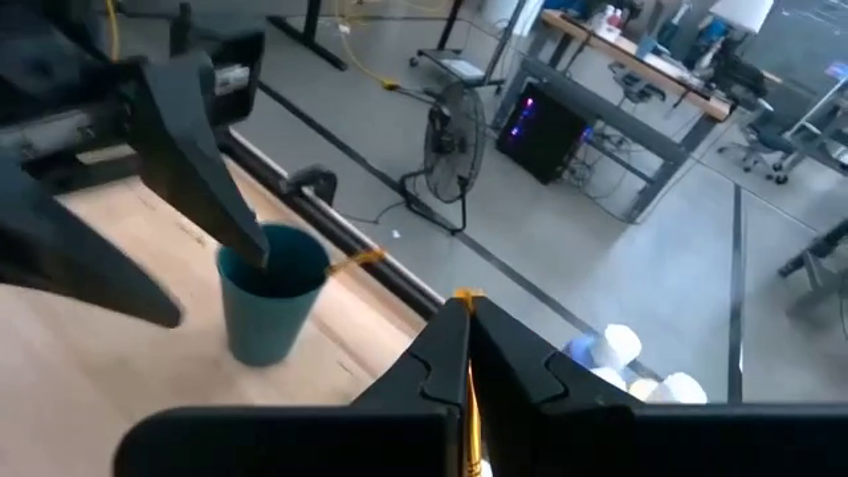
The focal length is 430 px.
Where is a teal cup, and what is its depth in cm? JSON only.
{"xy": [269, 310], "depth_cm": 30.2}
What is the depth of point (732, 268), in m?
2.975
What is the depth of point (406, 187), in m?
2.173
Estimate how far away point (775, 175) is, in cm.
498.4
